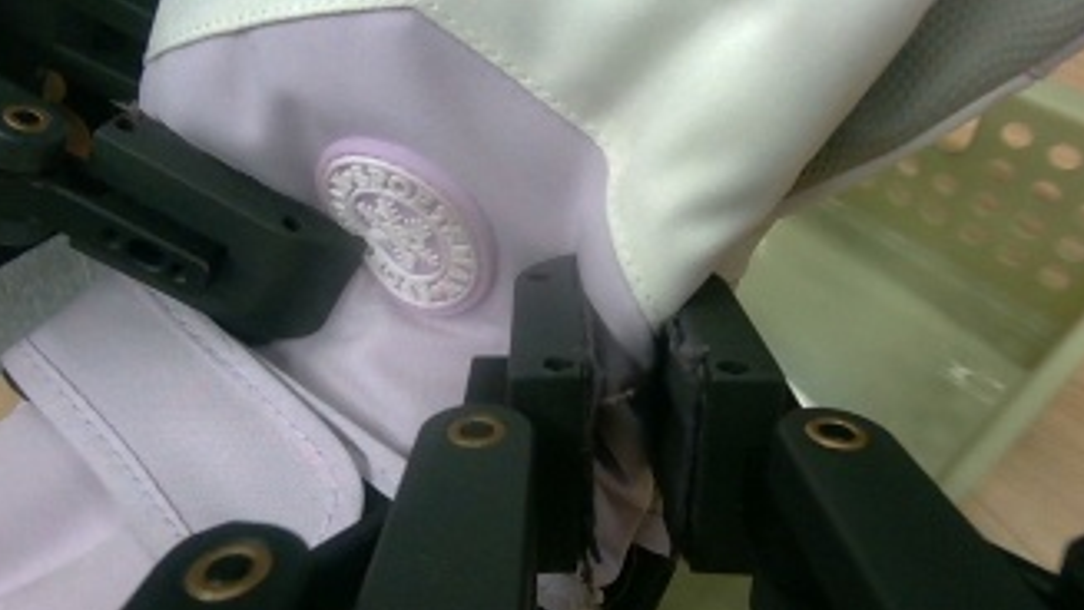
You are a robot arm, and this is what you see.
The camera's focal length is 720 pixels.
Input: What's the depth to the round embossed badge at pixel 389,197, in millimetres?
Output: That's 102 millimetres.
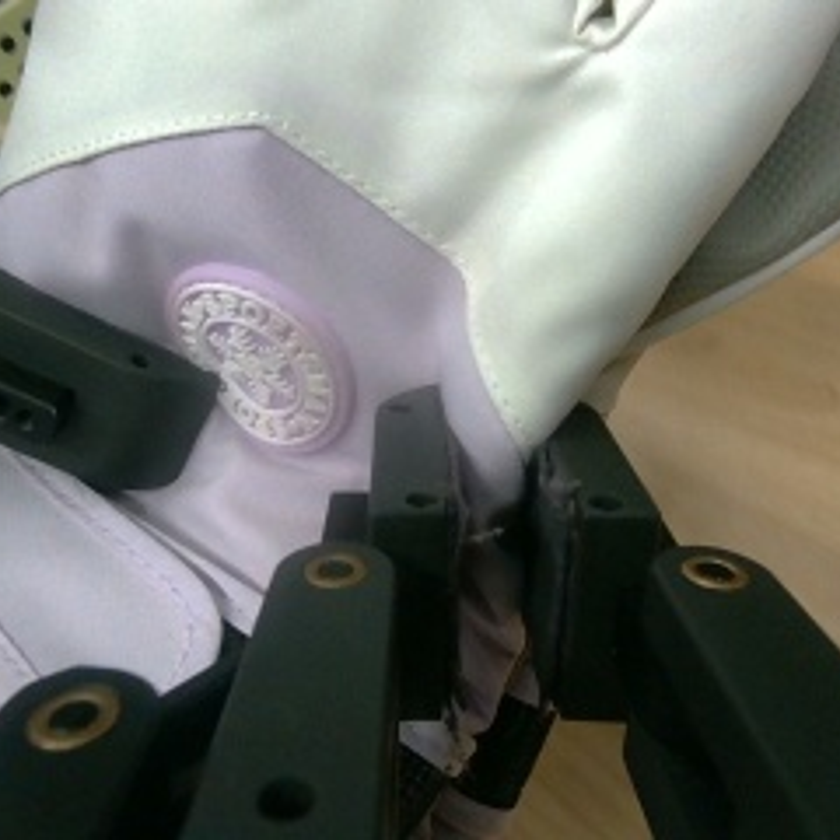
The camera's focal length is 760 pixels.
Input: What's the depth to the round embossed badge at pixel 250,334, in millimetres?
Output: That's 100 millimetres.
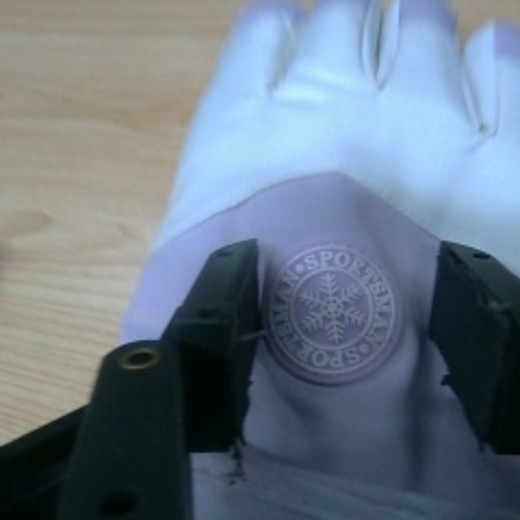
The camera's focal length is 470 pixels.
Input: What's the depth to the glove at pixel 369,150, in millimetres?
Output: That's 120 millimetres.
